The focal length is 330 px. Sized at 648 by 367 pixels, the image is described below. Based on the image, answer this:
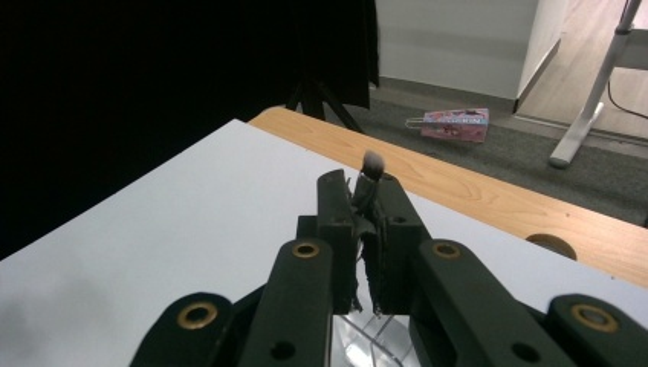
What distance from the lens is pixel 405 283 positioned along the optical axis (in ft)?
0.265

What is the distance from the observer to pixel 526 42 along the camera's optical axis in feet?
4.580

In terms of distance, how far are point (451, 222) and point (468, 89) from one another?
1518 mm

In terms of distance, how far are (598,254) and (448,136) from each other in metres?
1.235

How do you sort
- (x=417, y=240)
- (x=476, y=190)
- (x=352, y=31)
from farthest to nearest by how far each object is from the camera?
(x=352, y=31)
(x=476, y=190)
(x=417, y=240)

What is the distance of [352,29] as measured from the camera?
1.385 meters

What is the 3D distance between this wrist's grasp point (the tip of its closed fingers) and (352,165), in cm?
41.0

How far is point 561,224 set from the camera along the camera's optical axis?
1.248 feet

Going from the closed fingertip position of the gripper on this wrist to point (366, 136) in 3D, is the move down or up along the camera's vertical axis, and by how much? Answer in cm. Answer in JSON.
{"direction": "up", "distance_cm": 8.6}

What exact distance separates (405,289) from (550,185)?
4.703 ft

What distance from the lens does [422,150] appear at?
58.96 inches

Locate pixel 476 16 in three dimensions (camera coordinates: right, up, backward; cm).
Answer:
(67.6, 73.9, -146.0)

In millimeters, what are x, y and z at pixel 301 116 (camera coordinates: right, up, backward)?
(-42, 130, -656)

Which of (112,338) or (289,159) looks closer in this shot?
(112,338)

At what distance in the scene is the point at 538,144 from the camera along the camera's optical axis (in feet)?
4.648

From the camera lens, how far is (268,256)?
391 mm

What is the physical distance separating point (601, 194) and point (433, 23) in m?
1.029

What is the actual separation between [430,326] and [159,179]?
0.547m

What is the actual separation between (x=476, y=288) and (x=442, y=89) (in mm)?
1879

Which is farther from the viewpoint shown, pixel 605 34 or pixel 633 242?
pixel 605 34

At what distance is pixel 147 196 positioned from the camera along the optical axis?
1.670 ft

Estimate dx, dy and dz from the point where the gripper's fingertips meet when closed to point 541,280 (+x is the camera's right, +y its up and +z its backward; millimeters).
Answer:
(200, -87, -203)

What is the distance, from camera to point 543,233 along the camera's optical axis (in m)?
0.376

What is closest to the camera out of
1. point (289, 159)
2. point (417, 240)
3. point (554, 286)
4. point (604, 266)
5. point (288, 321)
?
point (288, 321)

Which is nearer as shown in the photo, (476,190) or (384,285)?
(384,285)

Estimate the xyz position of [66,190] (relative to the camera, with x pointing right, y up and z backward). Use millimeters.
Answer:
(-719, -20, -922)

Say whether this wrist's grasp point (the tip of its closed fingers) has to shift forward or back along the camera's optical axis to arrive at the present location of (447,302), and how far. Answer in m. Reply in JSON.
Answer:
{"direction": "back", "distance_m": 0.054}
